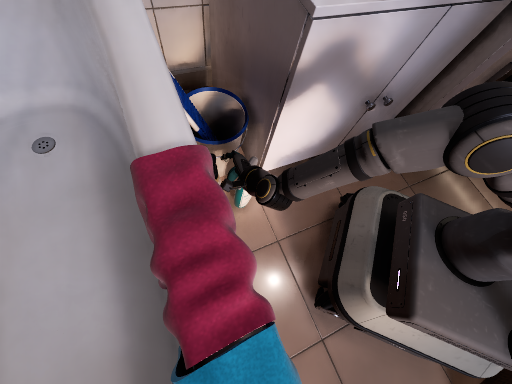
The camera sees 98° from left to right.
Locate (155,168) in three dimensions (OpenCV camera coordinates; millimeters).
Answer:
(-101, -24, 226)

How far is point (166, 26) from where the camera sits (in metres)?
0.783

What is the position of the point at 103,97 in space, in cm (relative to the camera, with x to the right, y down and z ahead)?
(-44.0, -27.3, 64.7)

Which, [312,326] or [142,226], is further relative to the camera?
[312,326]

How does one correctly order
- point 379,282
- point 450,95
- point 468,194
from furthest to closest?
point 468,194, point 450,95, point 379,282

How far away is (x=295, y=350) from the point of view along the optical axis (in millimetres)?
684

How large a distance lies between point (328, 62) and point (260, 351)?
0.503 meters

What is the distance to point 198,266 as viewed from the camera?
0.191m

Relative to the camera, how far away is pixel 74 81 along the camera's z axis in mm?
657

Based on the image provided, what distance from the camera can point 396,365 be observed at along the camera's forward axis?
2.322 ft

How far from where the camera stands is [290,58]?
444 millimetres

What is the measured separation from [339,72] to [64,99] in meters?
0.787

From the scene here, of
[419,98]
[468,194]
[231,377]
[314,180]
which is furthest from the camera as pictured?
[468,194]

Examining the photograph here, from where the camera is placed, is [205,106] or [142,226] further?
[205,106]

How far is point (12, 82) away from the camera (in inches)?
24.32

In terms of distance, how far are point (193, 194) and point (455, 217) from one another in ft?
1.971

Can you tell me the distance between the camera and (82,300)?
0.500 m

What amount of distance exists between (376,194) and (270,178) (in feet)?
1.360

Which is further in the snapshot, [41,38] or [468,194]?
[468,194]

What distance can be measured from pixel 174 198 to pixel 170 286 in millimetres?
80

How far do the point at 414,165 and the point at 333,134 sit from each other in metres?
0.522

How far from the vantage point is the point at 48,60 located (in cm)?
60.5

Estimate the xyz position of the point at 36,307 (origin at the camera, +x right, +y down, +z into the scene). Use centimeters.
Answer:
(-47.3, 24.9, 48.3)
